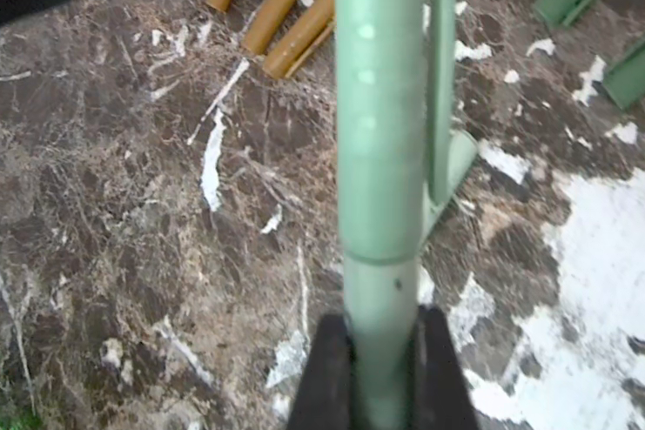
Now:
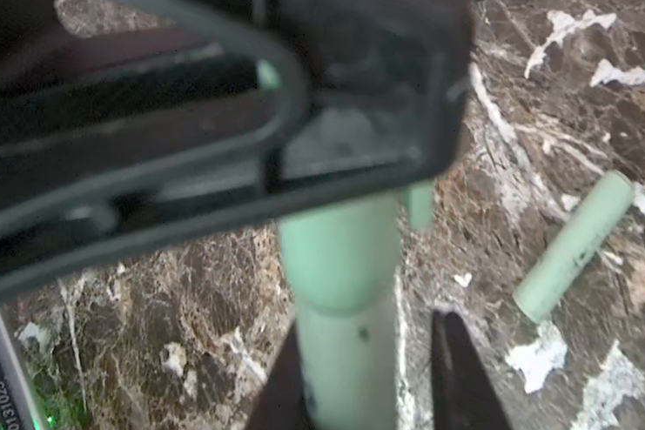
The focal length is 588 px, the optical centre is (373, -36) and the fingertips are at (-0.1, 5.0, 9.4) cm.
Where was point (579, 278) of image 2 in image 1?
[440, 224]
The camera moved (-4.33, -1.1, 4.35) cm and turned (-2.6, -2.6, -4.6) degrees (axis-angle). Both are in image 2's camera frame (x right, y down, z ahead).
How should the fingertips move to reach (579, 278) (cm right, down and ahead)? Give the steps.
Match in image 1: (440, 224)
Lens distortion: small
Without the rotation = (440, 224) rotated by (2.6, 2.6, 4.6) degrees = (446, 200)
Parallax in x = 446 − 579 = -133 px
Pixels from centre = 446 − 373 = 73 px
Depth = (focal length × move right − pixels from centre × move ahead) ÷ parallax = (588 × (-4.33) − 73 × 4.35) ÷ (-133) = (-2546.04 − 317.55) ÷ (-133) = -2863.59 ÷ (-133) = 21.5 cm
Right of the camera ≈ 7.6 cm
Down from the camera ≈ 10.8 cm
Offset = (right, down, depth) − fingertips = (7.6, 10.8, 21.5) − (-0.1, 5.0, 9.4) = (7.7, 5.8, 12.1) cm
If I closed now, would that point be between the fingertips? no
